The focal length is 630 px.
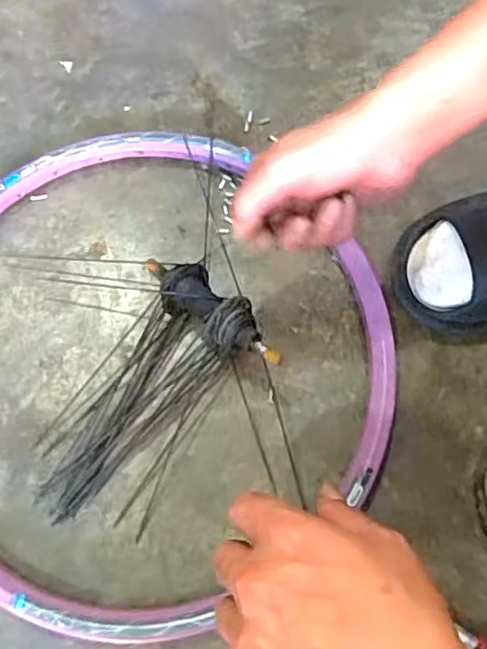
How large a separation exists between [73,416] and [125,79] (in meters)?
0.350

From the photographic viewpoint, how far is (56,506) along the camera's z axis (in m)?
0.513

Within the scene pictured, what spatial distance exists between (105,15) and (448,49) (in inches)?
17.68

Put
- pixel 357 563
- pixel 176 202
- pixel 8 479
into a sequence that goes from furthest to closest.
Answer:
pixel 176 202 > pixel 8 479 > pixel 357 563

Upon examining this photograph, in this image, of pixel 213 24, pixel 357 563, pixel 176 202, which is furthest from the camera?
pixel 213 24

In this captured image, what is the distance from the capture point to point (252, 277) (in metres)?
0.575

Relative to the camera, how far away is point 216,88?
0.644m

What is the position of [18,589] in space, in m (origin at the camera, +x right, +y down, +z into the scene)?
(-0.162, 0.185, 0.476)

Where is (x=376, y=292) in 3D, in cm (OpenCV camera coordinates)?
(11.2, -3.1, 55.9)

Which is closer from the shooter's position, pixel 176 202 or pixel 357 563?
pixel 357 563

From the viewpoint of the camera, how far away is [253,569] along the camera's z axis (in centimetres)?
31.7

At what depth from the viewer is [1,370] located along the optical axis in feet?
1.791

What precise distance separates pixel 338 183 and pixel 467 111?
3.46 inches

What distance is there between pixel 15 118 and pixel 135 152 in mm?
137

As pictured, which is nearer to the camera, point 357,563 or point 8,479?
point 357,563

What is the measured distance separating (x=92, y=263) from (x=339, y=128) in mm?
280

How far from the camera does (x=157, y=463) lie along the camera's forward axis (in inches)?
20.84

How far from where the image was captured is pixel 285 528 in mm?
318

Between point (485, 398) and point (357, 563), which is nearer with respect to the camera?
point (357, 563)

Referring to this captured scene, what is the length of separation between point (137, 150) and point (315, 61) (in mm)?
225

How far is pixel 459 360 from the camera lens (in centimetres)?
56.8

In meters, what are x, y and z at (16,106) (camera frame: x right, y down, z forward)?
(-0.237, -0.227, 0.618)

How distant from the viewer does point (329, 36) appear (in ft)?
2.196
